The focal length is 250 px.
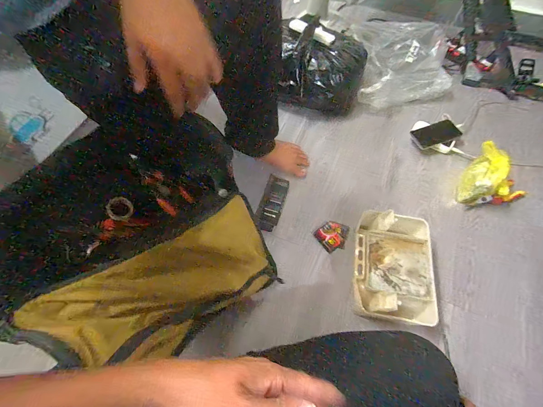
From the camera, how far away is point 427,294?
568 millimetres

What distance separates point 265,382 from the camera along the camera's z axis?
0.728ft

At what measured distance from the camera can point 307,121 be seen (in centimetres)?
84.5

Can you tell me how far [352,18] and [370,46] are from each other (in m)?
0.16

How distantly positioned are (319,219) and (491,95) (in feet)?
2.80

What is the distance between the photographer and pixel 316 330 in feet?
1.91

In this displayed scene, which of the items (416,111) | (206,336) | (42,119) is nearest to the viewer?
(206,336)

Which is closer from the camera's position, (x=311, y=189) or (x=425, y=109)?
(x=311, y=189)

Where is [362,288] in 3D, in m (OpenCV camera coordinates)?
(0.205, 0.191, 0.570)

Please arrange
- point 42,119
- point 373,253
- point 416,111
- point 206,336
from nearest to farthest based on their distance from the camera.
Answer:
1. point 206,336
2. point 373,253
3. point 42,119
4. point 416,111

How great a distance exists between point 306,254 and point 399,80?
0.73 meters

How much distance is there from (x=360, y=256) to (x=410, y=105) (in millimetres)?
640

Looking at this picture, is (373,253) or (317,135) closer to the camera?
(373,253)

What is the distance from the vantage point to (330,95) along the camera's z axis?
0.82m

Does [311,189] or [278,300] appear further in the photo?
[311,189]

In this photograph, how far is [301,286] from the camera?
0.64 meters

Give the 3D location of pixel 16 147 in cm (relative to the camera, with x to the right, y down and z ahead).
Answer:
(-69.6, -15.2, 69.7)

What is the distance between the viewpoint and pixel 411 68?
35.83 inches

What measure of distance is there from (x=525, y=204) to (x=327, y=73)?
707mm

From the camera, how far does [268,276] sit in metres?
0.57

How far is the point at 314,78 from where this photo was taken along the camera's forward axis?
32.22 inches

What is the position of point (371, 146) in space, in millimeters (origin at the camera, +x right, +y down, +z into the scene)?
(321, -182, 813)

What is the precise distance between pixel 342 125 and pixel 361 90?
167mm
